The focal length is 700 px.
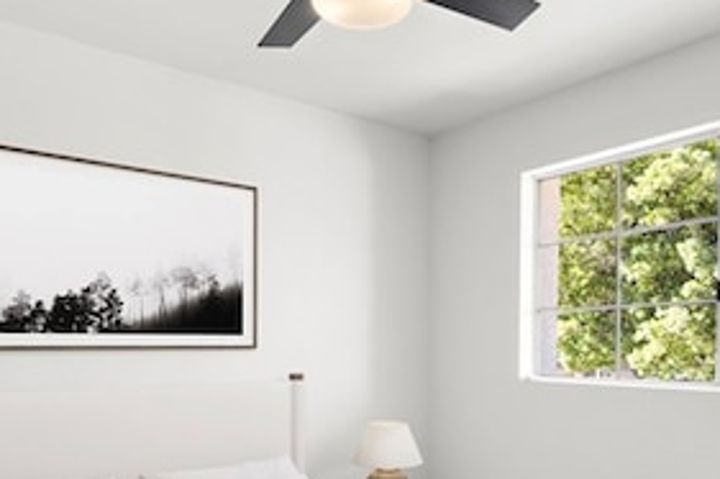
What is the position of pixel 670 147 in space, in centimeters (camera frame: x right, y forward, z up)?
(131, 308, 36)

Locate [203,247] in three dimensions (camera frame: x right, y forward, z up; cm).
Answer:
(-70, 311, -5)

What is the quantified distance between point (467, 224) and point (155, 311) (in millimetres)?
1747

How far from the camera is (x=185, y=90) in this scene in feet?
10.4

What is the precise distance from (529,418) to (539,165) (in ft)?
4.04

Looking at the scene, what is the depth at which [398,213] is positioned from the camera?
393cm

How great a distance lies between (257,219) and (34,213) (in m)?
0.99

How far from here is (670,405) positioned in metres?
2.82

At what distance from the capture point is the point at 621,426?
2.98m

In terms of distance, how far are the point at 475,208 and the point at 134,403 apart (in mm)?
2040

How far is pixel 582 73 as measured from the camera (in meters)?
3.23

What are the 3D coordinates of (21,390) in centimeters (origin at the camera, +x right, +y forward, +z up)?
(-128, 256, -58)

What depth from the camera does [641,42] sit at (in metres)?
2.93

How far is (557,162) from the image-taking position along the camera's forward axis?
3.42 meters

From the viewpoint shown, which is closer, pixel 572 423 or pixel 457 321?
pixel 572 423

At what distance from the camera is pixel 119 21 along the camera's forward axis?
2739 mm

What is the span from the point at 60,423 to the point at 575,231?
97.0 inches

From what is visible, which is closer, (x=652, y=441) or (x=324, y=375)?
(x=652, y=441)

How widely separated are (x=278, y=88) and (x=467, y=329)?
1562 millimetres

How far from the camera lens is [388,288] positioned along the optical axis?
383 centimetres
